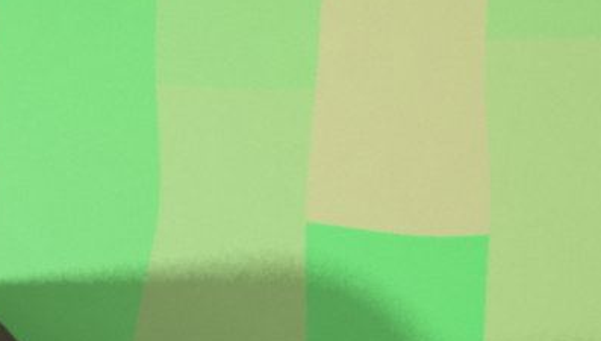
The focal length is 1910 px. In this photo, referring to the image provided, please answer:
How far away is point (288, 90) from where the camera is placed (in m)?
0.497

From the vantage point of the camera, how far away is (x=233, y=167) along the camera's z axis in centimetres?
49.6

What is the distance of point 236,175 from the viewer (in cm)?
49.6

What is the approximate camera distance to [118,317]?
1.624 feet

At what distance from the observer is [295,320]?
19.28 inches
